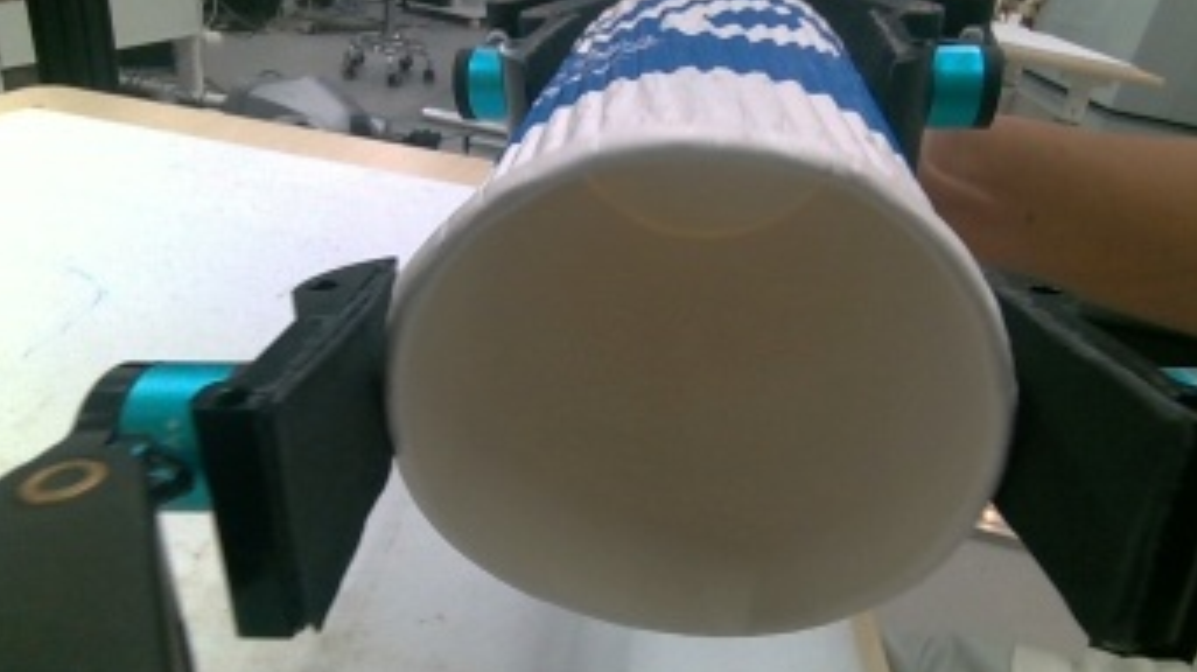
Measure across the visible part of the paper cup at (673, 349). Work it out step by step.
Physical span ≈ 6.5 cm
Edge pixels: (421, 503), (923, 197)
Apparent span = √((923 - 421)² + (503 - 197)²) = 588 px
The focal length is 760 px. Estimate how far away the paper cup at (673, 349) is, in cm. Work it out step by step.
Distance from the camera = focal length × physical span / apparent span = 760 × 6.5 / 588 = 8.4 cm
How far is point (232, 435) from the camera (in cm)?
7.1
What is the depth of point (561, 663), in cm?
20.4
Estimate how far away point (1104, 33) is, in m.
4.139
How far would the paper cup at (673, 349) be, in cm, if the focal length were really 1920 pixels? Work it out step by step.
Distance from the camera = focal length × physical span / apparent span = 1920 × 6.5 / 588 = 21.2 cm
